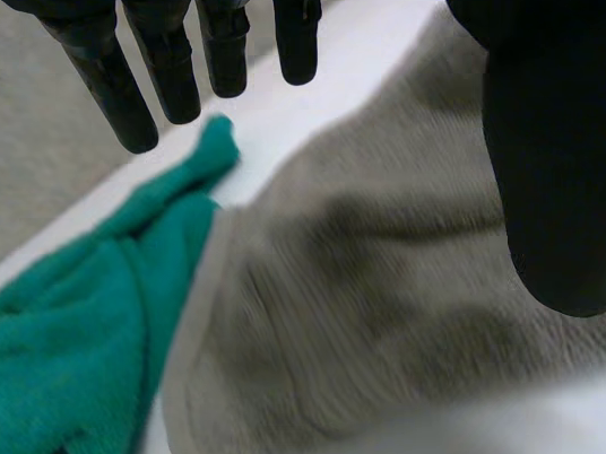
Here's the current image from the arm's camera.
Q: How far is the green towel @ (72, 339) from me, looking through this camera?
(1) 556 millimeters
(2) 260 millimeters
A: 2
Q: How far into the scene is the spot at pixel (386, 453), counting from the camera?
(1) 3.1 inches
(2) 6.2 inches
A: 2
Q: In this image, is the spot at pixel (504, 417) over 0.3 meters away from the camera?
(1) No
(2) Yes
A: 1
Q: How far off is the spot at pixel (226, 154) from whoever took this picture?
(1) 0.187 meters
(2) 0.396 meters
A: 2
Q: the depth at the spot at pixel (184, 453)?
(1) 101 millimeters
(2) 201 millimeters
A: 2
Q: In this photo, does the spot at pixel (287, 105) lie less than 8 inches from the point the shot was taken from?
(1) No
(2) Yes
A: 1
